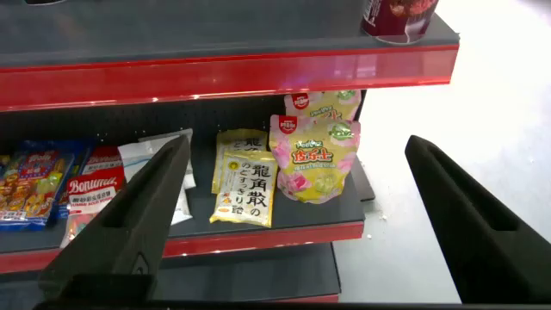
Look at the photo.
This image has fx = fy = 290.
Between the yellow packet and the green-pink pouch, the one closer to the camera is the green-pink pouch.
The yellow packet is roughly 11.7cm across.
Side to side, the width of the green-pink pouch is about 15.6cm.
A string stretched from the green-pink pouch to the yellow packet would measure 19.0cm.
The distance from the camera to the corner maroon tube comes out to 25.7cm.
